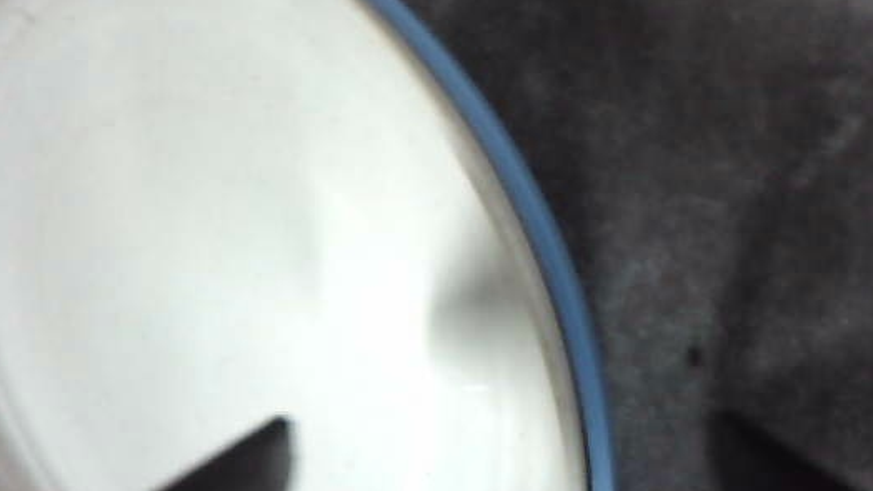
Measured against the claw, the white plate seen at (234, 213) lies left.
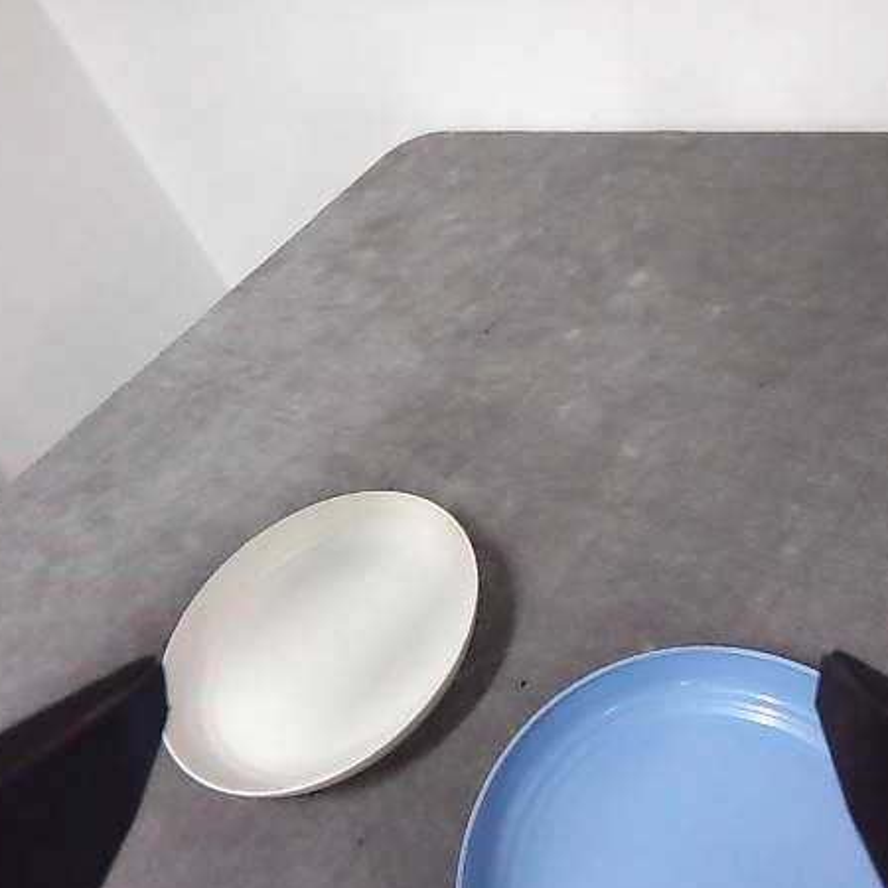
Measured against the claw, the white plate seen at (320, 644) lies left.
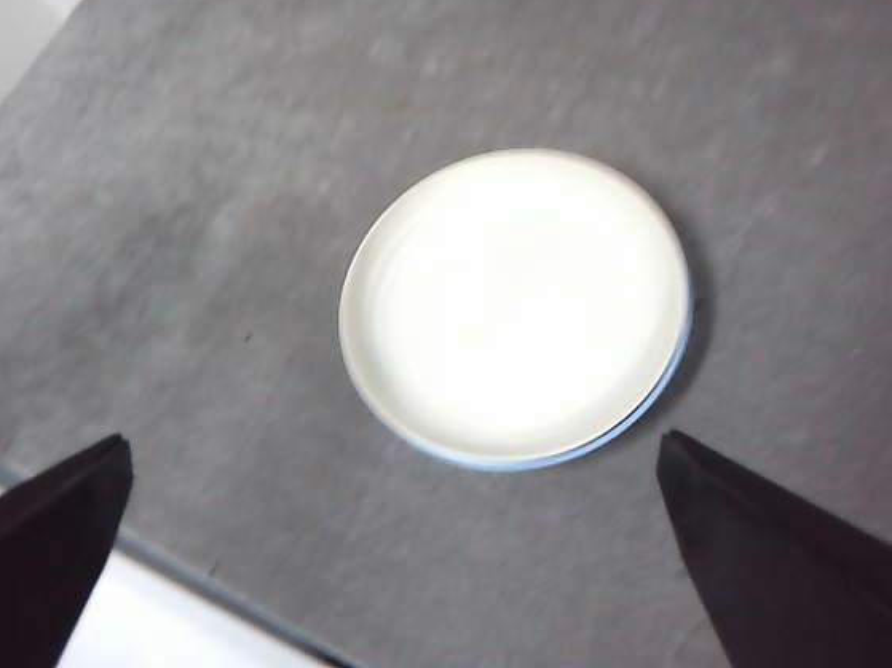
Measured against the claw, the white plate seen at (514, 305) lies right.
